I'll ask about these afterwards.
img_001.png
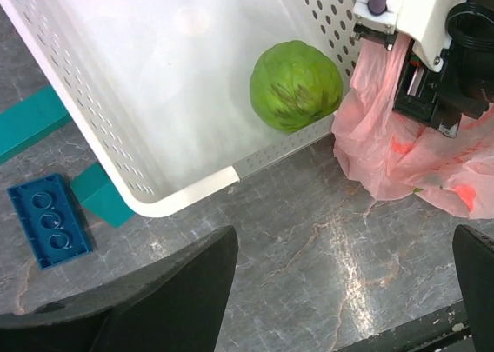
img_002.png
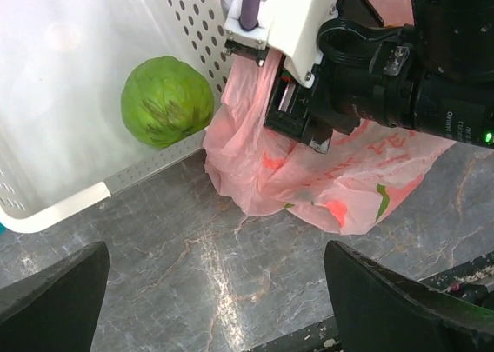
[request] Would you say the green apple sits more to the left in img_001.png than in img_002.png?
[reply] no
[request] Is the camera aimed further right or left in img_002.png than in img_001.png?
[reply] right
